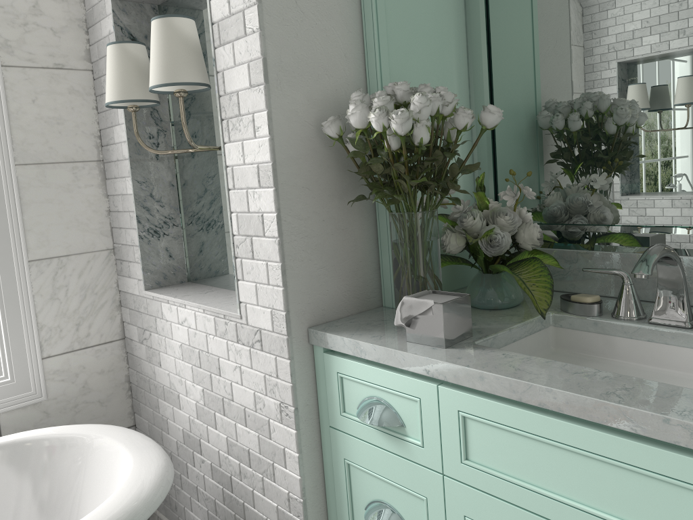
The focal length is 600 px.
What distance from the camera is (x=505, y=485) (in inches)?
48.3

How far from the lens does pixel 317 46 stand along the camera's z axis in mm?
1653

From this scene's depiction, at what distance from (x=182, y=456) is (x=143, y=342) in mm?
470

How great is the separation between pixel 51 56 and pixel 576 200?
1994 mm

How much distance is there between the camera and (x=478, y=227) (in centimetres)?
165

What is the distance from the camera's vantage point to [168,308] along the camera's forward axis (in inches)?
85.6

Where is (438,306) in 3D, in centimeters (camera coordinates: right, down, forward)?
(21, 17, 138)

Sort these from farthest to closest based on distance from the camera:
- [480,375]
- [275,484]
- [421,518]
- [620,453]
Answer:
[275,484] > [421,518] > [480,375] > [620,453]

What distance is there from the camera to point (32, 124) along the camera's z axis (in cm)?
229

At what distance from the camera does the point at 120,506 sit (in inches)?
60.6

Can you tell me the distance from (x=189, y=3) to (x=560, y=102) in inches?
52.0

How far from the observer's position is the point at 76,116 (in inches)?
94.1

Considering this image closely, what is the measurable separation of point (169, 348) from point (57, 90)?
110 cm

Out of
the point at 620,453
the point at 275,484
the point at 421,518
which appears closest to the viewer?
the point at 620,453

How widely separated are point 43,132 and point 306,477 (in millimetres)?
1633

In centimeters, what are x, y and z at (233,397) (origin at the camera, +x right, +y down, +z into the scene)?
(-36, 51, 190)

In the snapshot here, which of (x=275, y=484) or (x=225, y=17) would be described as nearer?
(x=225, y=17)

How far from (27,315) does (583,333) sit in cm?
198

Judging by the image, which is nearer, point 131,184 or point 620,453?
point 620,453

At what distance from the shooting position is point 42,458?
2003 millimetres

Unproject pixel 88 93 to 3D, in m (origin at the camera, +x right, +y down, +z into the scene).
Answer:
(-1.04, -0.57, 2.42)

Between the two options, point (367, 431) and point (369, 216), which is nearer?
point (367, 431)

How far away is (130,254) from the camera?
7.79 feet
